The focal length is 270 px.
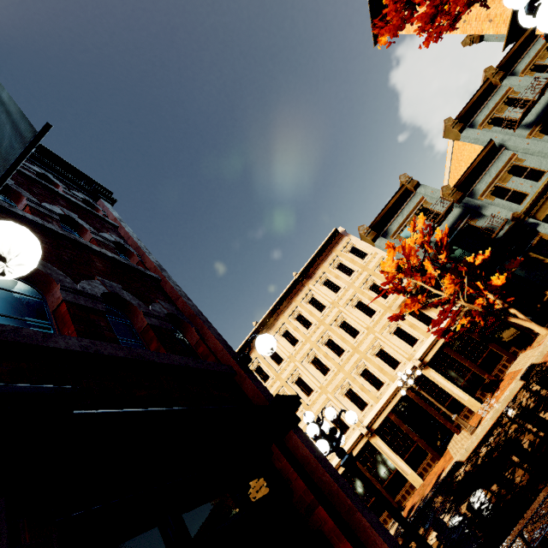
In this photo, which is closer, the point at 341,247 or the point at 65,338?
the point at 65,338

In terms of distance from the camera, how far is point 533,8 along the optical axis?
1896mm

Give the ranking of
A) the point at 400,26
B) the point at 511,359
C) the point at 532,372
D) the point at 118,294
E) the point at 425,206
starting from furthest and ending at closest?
the point at 425,206
the point at 511,359
the point at 532,372
the point at 400,26
the point at 118,294

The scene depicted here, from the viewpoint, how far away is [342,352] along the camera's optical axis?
60.8 ft

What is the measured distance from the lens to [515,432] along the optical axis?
8.40m

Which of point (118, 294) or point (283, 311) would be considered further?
point (283, 311)

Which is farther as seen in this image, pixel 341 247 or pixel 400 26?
pixel 341 247

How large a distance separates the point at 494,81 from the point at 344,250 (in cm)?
1653

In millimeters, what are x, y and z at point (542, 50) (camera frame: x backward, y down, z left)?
(-19812, -16191, -19410)

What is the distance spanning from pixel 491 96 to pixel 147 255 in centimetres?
2676

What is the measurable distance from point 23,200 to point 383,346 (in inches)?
716

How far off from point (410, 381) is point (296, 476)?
41.1ft

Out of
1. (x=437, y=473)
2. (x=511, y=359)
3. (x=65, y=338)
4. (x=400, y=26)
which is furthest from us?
(x=511, y=359)

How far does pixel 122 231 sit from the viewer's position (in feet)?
21.3

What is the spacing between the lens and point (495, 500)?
261 inches

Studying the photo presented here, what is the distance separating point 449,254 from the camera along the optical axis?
1588 centimetres

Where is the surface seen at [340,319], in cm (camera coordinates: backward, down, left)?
(-1936, 324, -469)

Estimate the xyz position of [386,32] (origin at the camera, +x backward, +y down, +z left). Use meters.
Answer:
(-9.88, -8.69, -4.06)

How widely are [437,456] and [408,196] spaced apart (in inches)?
649

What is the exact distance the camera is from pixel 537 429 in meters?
7.24

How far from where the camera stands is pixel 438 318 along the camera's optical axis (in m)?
13.5

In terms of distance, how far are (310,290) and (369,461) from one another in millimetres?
11288

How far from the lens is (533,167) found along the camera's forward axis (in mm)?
17375
